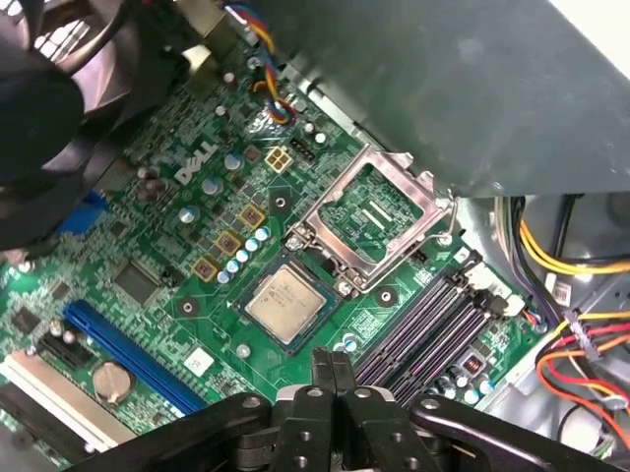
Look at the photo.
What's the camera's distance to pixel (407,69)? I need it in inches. 4.5 inches.
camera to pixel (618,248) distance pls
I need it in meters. It's roughly 0.218 meters from the lens.
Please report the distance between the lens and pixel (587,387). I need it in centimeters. That's 20.2 centimeters.
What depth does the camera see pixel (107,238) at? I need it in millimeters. Roughly 206 millimeters from the viewpoint.
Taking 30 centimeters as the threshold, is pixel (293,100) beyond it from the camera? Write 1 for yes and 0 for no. 0
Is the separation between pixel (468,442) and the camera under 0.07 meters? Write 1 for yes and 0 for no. 0
